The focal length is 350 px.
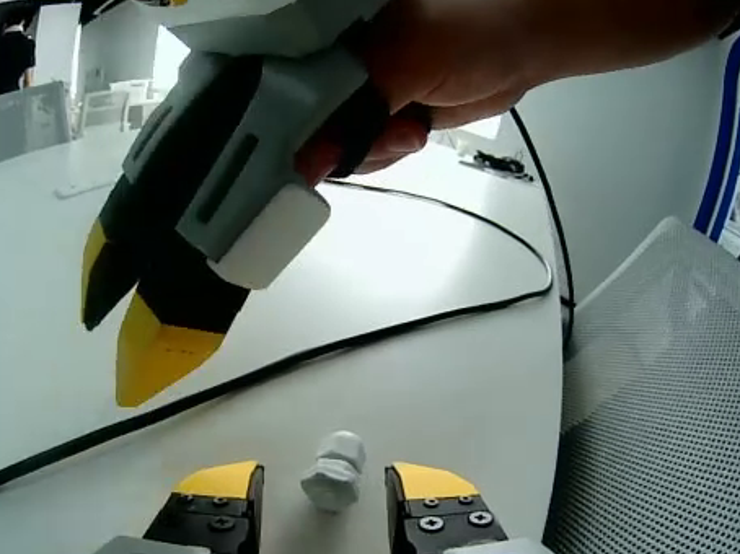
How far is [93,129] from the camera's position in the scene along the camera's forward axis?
2.08 metres

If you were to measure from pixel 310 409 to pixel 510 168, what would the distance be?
1.71m

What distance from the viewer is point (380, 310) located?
25.6 centimetres

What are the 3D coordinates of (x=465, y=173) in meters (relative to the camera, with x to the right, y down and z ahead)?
(0.306, -0.328, 1.032)

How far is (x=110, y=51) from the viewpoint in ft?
12.71

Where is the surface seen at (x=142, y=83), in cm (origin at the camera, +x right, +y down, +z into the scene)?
(-236.7, -223.1, 274.6)

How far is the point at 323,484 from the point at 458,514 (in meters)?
0.05

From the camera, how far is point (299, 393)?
16.9 cm

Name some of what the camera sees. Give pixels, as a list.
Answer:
- white cable gland (334, 470)

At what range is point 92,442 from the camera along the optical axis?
4.00 inches

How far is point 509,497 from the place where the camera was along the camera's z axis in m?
0.14

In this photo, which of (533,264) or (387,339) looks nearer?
(387,339)

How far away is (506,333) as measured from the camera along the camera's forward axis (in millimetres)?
273

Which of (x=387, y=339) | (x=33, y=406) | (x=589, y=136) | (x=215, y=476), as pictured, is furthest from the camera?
(x=589, y=136)

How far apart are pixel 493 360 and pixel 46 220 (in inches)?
18.69

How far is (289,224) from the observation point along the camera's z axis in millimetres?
89

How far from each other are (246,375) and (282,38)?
0.15m

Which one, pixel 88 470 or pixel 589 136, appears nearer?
pixel 88 470
